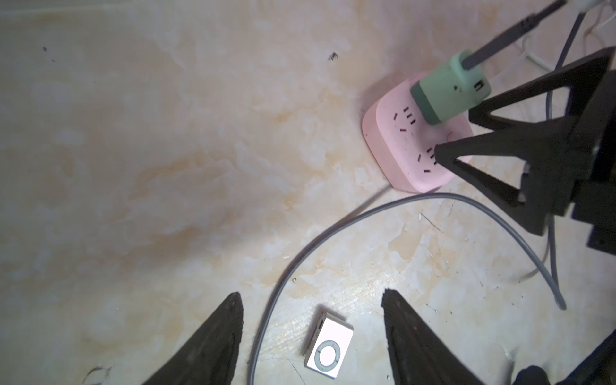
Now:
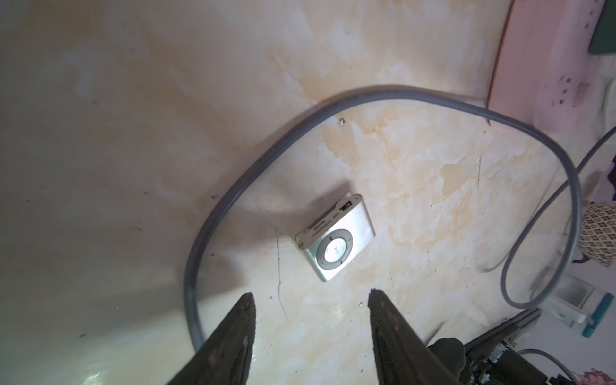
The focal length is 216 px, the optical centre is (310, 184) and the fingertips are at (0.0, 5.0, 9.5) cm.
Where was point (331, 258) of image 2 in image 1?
[328, 362]
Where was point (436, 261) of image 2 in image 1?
[444, 305]
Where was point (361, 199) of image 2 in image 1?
[326, 316]
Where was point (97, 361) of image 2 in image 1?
out of view
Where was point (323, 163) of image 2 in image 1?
[296, 307]
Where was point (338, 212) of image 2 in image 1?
[317, 331]
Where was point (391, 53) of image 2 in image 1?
[301, 229]
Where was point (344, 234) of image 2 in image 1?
[327, 343]
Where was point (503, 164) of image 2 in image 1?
[452, 197]
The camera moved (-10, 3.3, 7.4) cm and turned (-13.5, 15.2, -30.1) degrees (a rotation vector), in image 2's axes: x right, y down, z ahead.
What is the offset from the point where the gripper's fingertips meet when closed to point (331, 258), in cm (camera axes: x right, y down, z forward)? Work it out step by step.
Same point in image 1: (328, 362)
Lens distortion: small
With the camera's turn undone = (328, 362) rotated by (13.5, -15.2, 30.1) degrees = (201, 272)
Parallax in x = 201 - 331 = -130 px
Pixels from centre = 201 - 310 = -109 px
Depth = (focal length * move right - pixels from centre * move ahead) / parallax = (216 * (-10) - (-109) * 7.4) / (-130) = (-2160 - (-806.6)) / (-130) = -1353.4 / (-130) = 10.4 cm
Right of the camera ≈ 1.0 cm
Down from the camera ≈ 3.3 cm
Offset = (right, down, depth) - fingertips = (1.0, 3.3, 10.4) - (0.0, 5.0, 9.5) = (1.0, -1.7, 0.9) cm
If I closed now, would that point be between the fingertips? no
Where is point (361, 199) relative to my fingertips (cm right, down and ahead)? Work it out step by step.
Same point in image 1: (326, 316)
Lens distortion: small
With the camera's turn undone = (326, 316) rotated by (13.5, -15.2, 30.1) degrees = (219, 237)
Parallax in x = 219 - 361 = -142 px
Pixels from centre = 219 - 310 = -91 px
Depth = (focal length * move right - pixels from centre * move ahead) / parallax = (216 * (-10) - (-91) * 7.4) / (-142) = (-2160 - (-673.4)) / (-142) = -1486.6 / (-142) = 10.5 cm
Right of the camera = (x - centre x) * depth / focal length = (361 - 310) * 10.5 / 216 = 2.5 cm
Down from the camera = (y - centre y) * depth / focal length = (199 - 184) * 10.5 / 216 = 0.7 cm
Offset = (right, down, depth) - fingertips = (2.5, 0.7, 10.5) - (0.0, 5.0, 9.5) = (2.5, -4.3, 1.0) cm
If I closed now, would that point be between the fingertips? no
